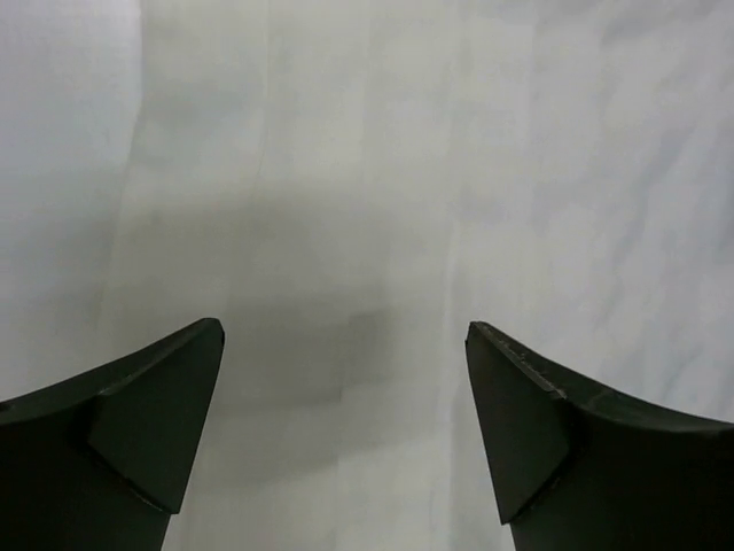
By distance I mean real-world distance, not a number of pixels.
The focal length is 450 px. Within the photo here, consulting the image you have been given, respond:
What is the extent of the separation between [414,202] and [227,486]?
160 millimetres

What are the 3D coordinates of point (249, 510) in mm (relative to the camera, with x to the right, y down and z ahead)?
(-55, 116, 224)

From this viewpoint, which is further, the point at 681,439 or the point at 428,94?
the point at 428,94

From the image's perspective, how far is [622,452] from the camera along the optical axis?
0.062 m

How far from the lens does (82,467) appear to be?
7.7 centimetres

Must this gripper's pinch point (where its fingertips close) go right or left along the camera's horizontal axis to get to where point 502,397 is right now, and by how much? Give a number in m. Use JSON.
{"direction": "right", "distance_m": 0.041}

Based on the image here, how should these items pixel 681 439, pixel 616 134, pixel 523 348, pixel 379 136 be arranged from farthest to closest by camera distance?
1. pixel 616 134
2. pixel 379 136
3. pixel 523 348
4. pixel 681 439

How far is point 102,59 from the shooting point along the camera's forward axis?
0.481 feet

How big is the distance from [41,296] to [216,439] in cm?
9.4

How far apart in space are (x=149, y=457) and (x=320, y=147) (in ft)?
0.407

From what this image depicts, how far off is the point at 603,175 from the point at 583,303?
70 mm

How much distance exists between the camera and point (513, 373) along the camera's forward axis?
104 mm

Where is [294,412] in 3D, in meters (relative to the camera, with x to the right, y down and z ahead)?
(-0.030, 0.063, 0.213)

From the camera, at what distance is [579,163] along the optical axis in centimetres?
21.6

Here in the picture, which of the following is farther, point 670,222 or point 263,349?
point 670,222

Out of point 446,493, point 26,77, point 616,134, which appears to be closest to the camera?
point 26,77

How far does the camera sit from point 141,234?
168 millimetres

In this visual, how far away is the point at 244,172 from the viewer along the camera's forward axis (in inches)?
6.76

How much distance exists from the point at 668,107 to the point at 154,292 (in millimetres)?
255

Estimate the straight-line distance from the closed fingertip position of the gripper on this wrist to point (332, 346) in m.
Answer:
0.061

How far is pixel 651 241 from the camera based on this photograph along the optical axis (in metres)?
0.247

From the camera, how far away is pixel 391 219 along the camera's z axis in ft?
0.644

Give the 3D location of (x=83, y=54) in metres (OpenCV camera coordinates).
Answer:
(-0.089, -0.073, 0.145)

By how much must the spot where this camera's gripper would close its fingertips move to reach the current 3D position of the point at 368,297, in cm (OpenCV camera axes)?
(1.0, -0.9, 5.6)

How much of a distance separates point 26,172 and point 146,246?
0.044m

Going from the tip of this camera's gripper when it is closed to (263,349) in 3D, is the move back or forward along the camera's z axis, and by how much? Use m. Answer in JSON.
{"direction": "forward", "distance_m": 0.049}

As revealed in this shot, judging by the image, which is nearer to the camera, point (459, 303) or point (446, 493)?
point (459, 303)
